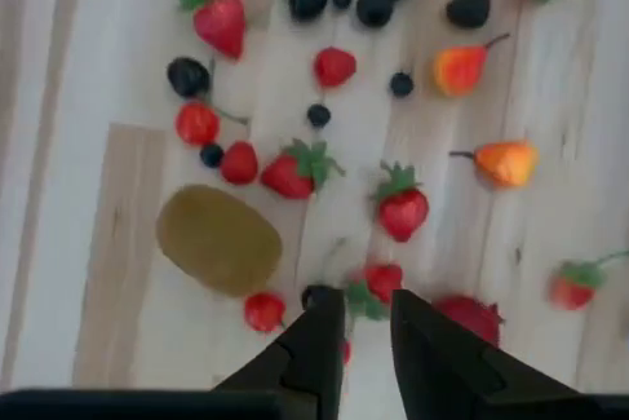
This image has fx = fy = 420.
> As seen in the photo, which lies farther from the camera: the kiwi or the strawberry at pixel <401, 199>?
the strawberry
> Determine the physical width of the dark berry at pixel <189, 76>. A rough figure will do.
2 centimetres
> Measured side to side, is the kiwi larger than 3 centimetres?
yes
